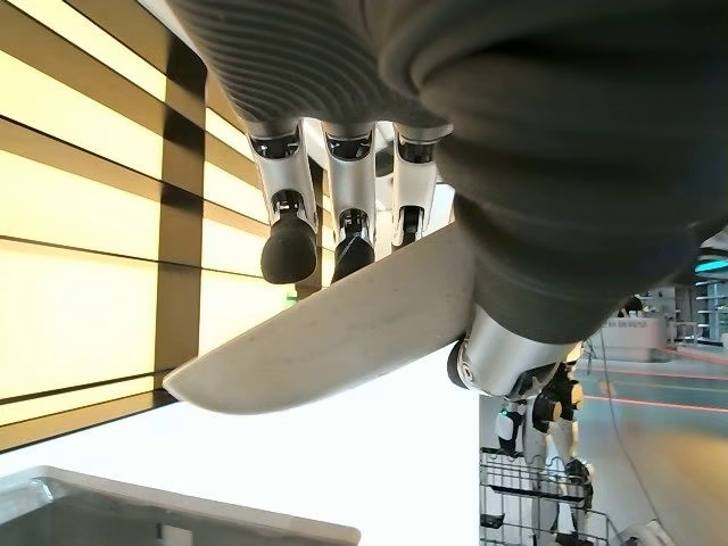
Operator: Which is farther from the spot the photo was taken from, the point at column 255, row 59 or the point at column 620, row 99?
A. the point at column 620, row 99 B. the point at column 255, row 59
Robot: B. the point at column 255, row 59
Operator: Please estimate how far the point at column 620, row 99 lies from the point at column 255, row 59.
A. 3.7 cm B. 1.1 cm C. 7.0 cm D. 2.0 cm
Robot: C. 7.0 cm
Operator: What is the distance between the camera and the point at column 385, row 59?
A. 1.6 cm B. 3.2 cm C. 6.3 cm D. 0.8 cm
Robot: C. 6.3 cm
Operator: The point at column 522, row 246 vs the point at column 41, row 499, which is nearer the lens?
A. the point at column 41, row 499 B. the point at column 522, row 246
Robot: B. the point at column 522, row 246
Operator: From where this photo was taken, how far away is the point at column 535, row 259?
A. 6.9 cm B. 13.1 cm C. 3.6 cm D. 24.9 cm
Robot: A. 6.9 cm
